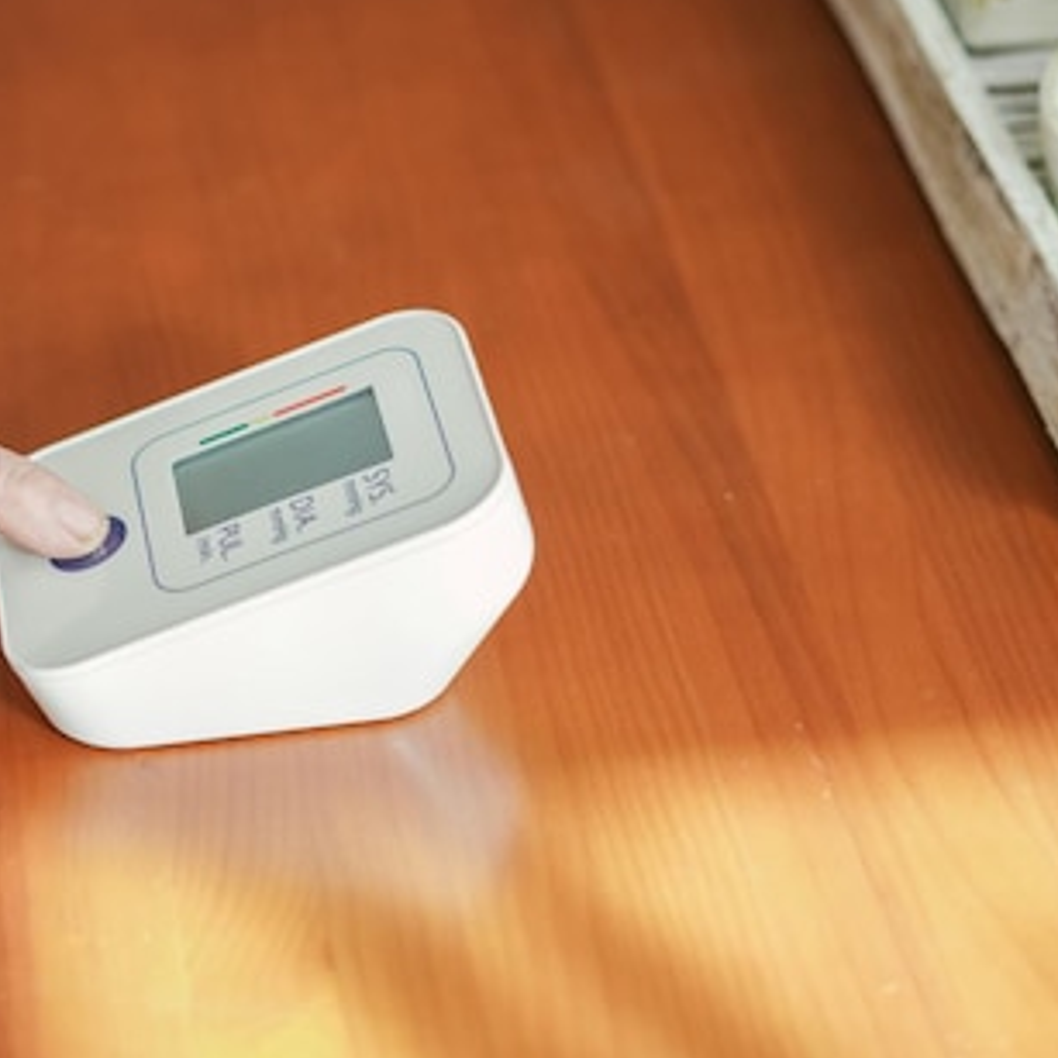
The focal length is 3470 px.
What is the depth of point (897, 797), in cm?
80.3
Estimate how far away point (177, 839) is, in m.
0.809
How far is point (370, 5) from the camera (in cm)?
102.6
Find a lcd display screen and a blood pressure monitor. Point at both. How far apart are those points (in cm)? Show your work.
Lcd display screen: at (280, 460), depth ≈ 82.8 cm
Blood pressure monitor: at (273, 546), depth ≈ 80.7 cm
Difference in the image plane ≈ 2.1 cm
Depth difference = 82.8 − 80.7 = 2.1 cm
Total distance = √(difference in the image plane² + depth difference²) = √(2.1² + 2.1²) = 3.0 cm
